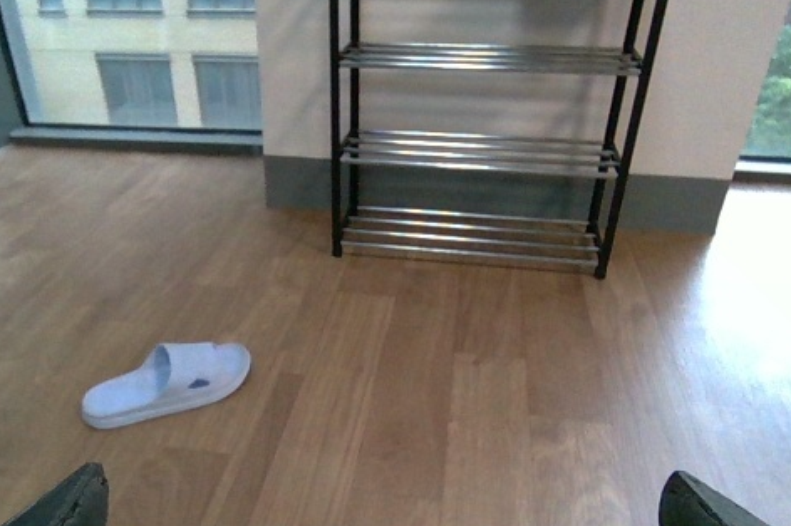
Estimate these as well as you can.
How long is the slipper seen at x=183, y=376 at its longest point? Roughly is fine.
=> The actual length of the slipper seen at x=183, y=376 is close to 24 centimeters.
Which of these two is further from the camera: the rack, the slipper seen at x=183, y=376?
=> In this photo, of the rack and the slipper seen at x=183, y=376, the more distant one is the rack.
